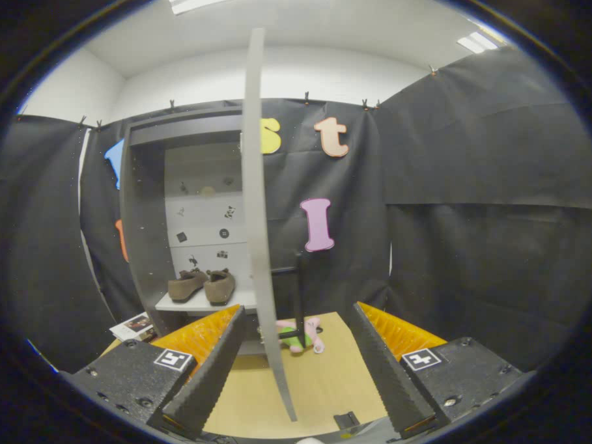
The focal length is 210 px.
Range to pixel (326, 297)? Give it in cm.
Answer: 112.5 cm
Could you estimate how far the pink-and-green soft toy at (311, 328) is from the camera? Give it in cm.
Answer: 84.7 cm
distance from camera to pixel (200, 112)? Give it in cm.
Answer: 47.9 cm
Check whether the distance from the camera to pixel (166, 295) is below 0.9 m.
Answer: yes
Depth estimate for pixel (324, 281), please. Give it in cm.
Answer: 111.6 cm
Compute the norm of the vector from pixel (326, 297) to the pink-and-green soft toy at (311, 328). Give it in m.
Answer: 0.303 m
